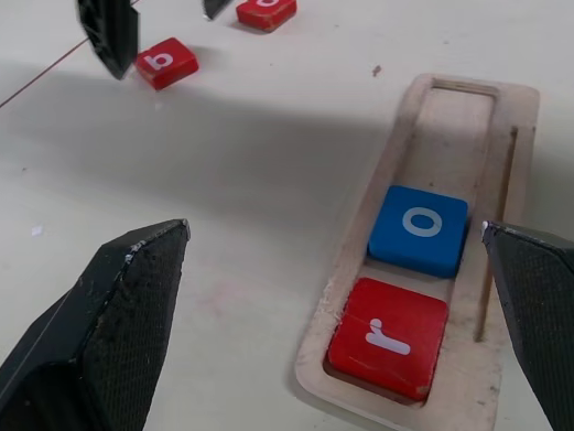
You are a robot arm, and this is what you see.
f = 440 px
the wooden tray seen at <463, 126> camera range = 20 centimeters
3D dist pixel <440, 266> to the wooden tray seen at <463, 126> = 8 centimeters
depth of pixel <410, 110> = 21 centimeters
